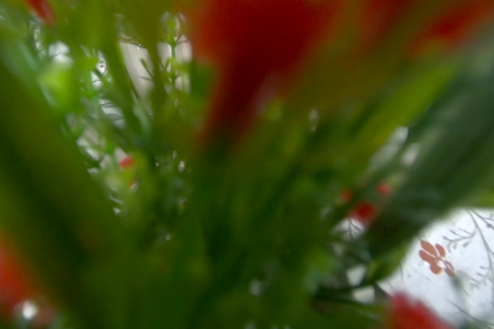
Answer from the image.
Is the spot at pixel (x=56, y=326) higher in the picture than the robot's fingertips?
No
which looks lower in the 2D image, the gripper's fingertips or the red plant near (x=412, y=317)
The red plant near (x=412, y=317)
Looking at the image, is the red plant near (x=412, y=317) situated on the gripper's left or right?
Right
